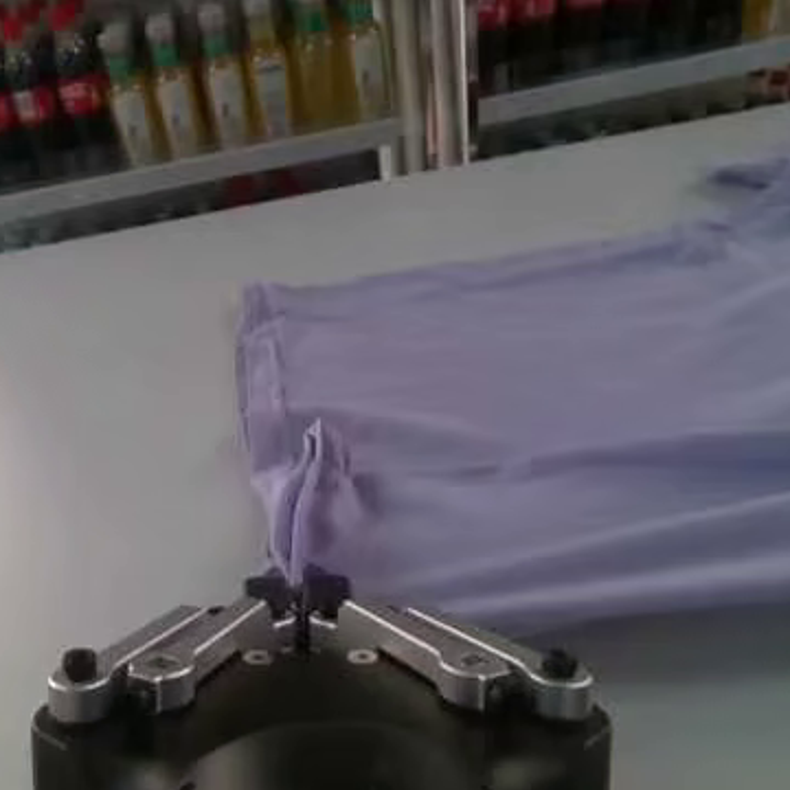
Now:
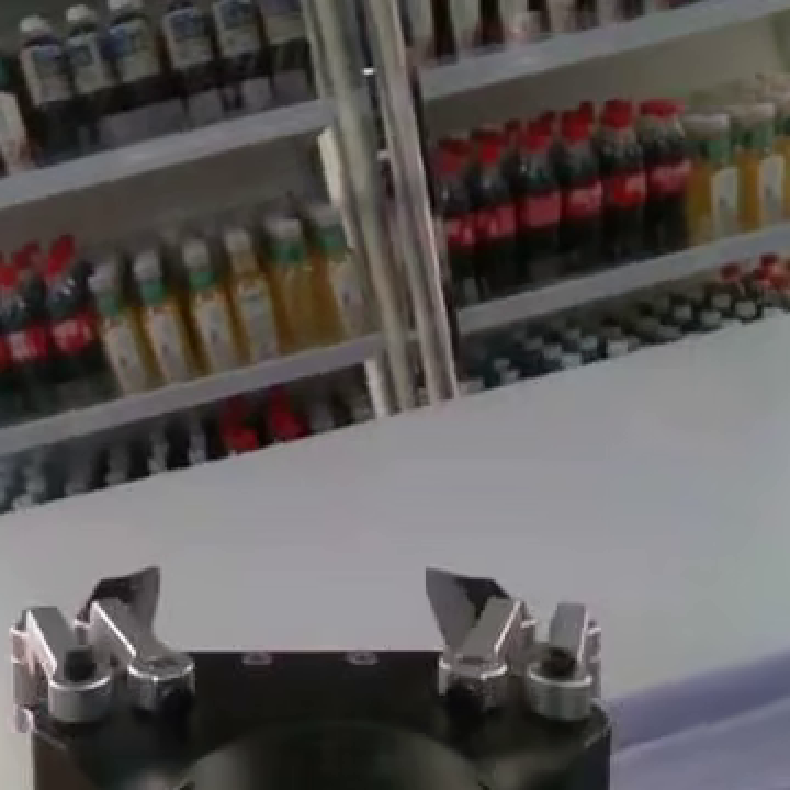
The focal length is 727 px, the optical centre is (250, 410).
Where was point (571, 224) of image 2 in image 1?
[616, 9]
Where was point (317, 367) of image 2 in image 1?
[329, 150]
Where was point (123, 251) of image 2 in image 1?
[136, 9]
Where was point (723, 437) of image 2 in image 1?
[704, 210]
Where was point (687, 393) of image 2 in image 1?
[684, 172]
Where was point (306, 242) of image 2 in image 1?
[328, 10]
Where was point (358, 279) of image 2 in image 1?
[381, 57]
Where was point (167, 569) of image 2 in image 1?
[164, 300]
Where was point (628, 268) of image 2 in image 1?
[668, 64]
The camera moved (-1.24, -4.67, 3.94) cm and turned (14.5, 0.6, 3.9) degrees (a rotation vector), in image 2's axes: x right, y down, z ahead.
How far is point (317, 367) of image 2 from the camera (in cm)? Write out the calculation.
Match in image 1: (329, 150)
Lens distortion: small
Without the rotation = (329, 150) rotated by (-14.5, -0.6, -3.9) degrees = (306, 340)
Shift in y = 340 - 367 = -27 px
Pixels from centre = 340 - 410 = -70 px
Depth = (focal length × move down - pixels from centre × move ahead) / shift = (727 × (-4.67) - (-70) × 3.94) / (-27) = (-3395.09 - (-275.8)) / (-27) = -3119.29 / (-27) = 115.5 cm
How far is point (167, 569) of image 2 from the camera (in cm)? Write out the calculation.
Match in image 1: (164, 300)
Lens distortion: small
Without the rotation = (164, 300) rotated by (-14.5, -0.6, -3.9) degrees = (156, 491)
Shift in y = 491 - 569 = -78 px
Pixels from centre = 491 - 410 = 81 px
Depth = (focal length × move down - pixels from centre × move ahead) / shift = (727 × (-4.67) - 81 × 3.94) / (-78) = (-3395.09 - 319.14) / (-78) = -3714.23 / (-78) = 47.6 cm
